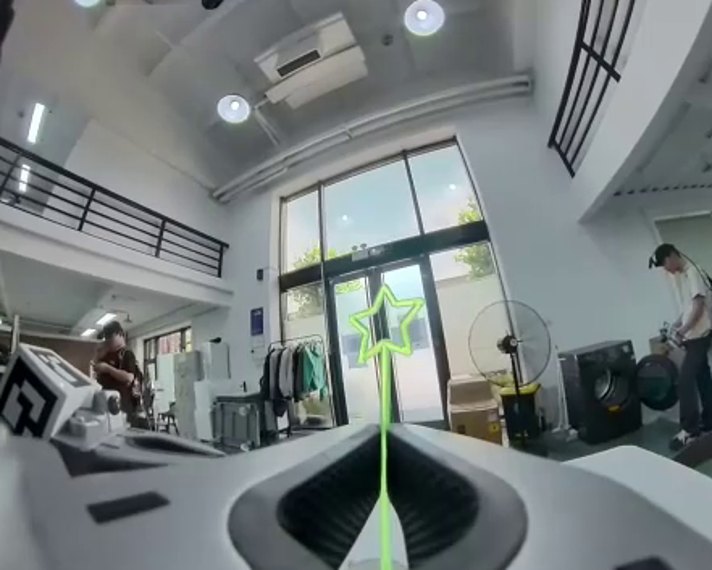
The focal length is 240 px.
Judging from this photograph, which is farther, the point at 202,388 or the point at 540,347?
the point at 202,388

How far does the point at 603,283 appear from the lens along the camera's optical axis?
216.6 centimetres

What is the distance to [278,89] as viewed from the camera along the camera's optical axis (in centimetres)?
341.9

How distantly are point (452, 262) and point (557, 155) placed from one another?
7.834 feet

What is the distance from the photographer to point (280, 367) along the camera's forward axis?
3.366 m

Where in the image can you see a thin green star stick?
[383,490]

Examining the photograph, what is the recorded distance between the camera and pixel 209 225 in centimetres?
474.1

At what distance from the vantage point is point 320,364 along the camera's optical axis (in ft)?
10.884

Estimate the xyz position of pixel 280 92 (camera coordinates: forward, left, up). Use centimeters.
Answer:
(347.0, 131.5, 319.2)

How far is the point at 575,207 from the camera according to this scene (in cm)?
244.1

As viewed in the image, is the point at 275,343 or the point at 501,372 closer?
the point at 501,372

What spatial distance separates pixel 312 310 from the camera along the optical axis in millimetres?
4051

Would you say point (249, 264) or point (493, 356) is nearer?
point (493, 356)

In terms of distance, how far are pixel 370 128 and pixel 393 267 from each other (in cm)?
249.6

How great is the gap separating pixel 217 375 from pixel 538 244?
5.482m

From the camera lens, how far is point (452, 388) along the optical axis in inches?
97.21

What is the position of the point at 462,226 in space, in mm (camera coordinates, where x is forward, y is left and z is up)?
(3354, -1557, 881)

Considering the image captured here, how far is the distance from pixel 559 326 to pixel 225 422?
494.1 centimetres
